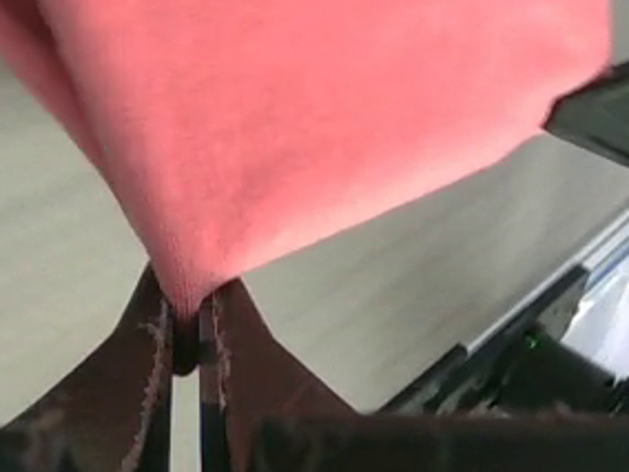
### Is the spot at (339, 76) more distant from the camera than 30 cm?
No

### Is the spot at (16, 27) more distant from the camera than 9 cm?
Yes

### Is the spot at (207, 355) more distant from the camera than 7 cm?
Yes

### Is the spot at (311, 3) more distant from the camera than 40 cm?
No

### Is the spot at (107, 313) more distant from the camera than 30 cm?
No

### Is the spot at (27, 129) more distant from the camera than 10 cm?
Yes

